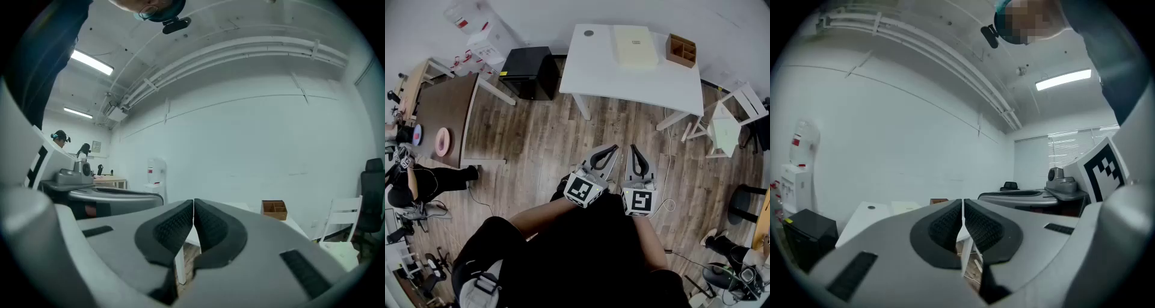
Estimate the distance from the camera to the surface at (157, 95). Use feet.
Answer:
7.0 feet
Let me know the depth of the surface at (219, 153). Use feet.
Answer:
3.9 feet
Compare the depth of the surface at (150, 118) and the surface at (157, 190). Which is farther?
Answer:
the surface at (150, 118)
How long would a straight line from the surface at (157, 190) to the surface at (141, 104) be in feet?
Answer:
8.9 feet
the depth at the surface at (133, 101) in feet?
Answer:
6.3 feet
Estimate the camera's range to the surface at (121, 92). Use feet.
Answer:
6.8 feet
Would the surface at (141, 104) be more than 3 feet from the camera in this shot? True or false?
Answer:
true
